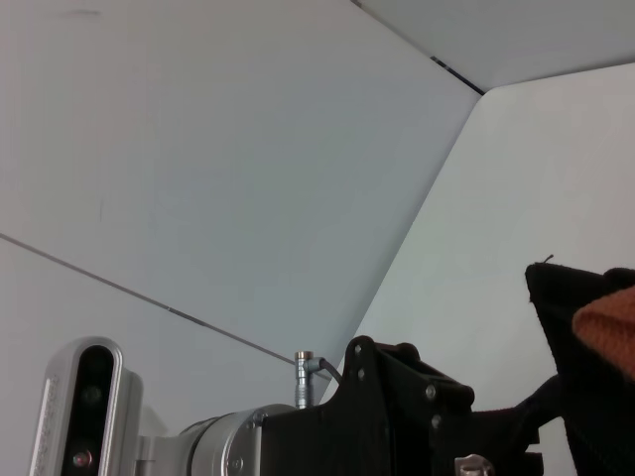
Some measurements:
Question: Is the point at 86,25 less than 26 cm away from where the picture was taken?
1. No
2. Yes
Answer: 1

